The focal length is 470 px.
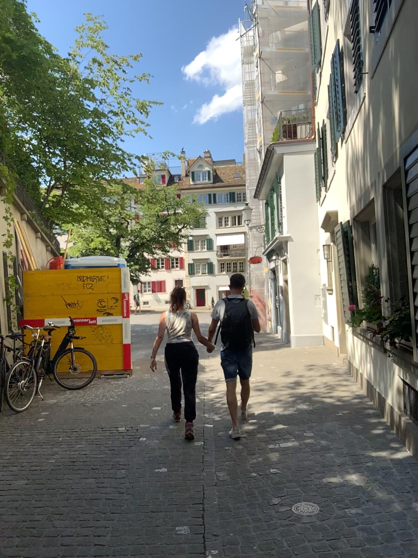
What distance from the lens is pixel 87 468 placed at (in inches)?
161

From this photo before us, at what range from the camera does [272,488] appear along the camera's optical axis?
3521 mm

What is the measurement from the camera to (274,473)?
3807 millimetres

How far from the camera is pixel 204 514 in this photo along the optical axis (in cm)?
319

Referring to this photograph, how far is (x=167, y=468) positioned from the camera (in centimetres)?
404

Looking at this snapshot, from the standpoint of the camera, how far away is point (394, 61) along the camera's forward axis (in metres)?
3.78

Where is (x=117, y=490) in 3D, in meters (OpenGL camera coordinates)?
(-0.71, -1.64, -3.61)

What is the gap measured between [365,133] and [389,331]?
2135mm

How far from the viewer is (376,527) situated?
283cm

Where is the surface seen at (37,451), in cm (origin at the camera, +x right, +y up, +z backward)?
(-170, -170, -459)

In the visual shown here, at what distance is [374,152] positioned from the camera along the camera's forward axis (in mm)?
4559

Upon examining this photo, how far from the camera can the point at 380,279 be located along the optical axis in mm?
4805

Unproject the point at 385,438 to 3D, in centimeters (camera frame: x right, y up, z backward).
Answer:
(163, -149, -434)

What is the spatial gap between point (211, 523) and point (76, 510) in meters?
0.98

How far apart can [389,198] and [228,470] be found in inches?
110
